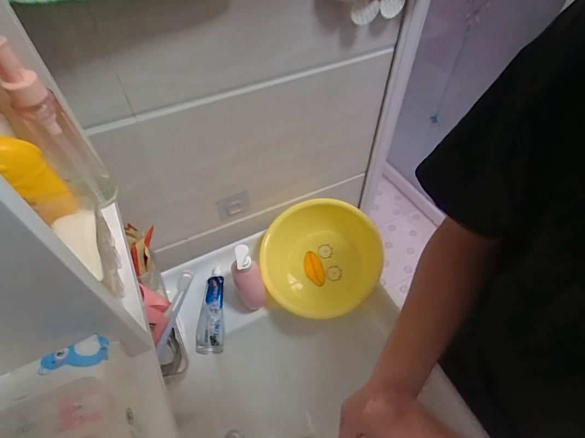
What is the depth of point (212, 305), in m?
0.69
